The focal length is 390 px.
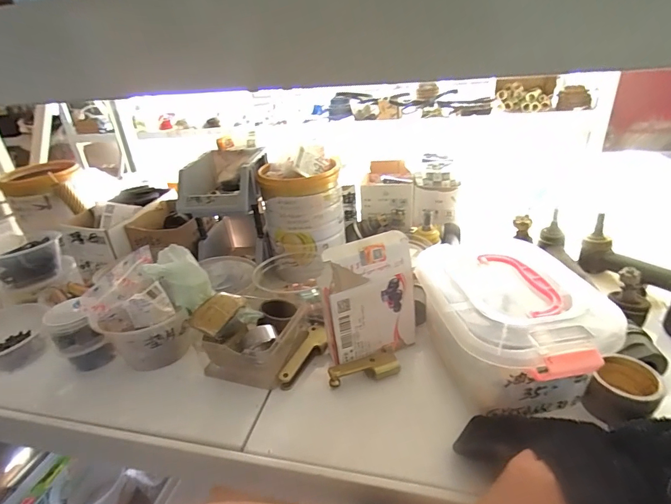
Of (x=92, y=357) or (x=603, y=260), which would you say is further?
(x=603, y=260)

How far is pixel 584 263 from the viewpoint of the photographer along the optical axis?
583 mm

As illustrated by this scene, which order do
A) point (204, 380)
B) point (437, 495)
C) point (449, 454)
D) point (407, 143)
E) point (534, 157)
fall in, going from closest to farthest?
point (437, 495) → point (449, 454) → point (204, 380) → point (534, 157) → point (407, 143)

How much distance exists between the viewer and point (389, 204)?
693 mm

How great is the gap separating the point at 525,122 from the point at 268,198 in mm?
1519

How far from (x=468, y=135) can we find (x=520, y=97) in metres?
0.255

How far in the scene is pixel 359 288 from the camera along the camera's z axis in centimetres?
42.3

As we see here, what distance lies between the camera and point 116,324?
470 mm

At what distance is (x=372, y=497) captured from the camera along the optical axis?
12.87 inches

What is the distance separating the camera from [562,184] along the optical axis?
1739 millimetres

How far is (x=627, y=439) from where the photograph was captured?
0.310 metres

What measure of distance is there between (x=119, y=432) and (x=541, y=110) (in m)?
1.830

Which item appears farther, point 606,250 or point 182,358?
point 606,250

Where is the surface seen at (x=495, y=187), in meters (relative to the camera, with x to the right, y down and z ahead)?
(0.771, -0.313, 1.874)

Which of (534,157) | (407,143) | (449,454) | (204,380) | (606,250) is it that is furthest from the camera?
(407,143)

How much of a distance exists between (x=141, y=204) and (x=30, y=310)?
0.744 ft

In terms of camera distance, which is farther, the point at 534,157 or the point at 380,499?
the point at 534,157

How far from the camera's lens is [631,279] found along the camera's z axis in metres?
0.451

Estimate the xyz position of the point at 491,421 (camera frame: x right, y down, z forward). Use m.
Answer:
(0.146, 0.160, 0.366)

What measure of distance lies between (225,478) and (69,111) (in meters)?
2.425

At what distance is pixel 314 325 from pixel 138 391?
0.716 ft

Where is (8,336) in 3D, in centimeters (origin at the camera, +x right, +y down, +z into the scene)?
(-44.6, 11.5, 53.1)

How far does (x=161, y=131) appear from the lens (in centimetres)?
213.6
